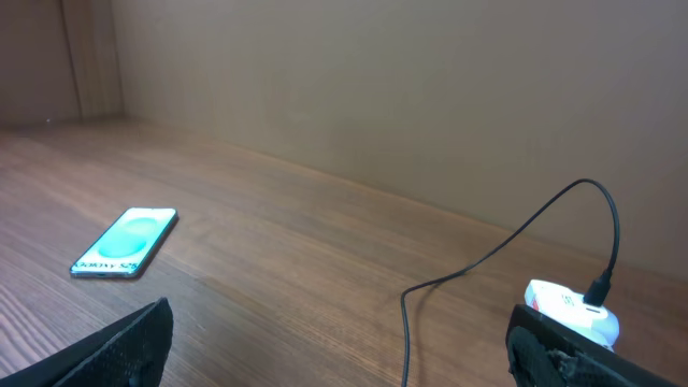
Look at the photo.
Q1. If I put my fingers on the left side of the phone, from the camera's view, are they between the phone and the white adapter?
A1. no

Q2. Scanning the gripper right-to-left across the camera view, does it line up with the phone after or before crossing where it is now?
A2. after

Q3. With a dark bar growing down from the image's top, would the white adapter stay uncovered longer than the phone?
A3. yes

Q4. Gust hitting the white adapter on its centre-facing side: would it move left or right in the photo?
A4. right

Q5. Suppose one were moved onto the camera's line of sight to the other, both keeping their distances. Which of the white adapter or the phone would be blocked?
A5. the phone

